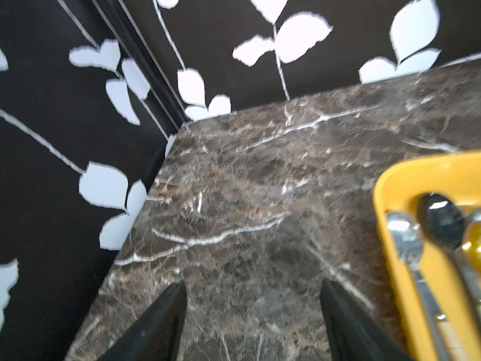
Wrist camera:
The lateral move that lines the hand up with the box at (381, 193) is 13.4 centimeters to the right.
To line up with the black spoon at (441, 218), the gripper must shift right.
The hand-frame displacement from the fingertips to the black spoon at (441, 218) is 19.4 centimeters to the right, 4.1 centimeters down and 10.1 centimeters forward.
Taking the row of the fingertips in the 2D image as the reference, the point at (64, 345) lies below it.
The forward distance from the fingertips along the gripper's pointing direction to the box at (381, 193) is 11.3 centimeters.
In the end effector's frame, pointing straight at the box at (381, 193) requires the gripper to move down.
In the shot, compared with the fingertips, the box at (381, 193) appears higher.
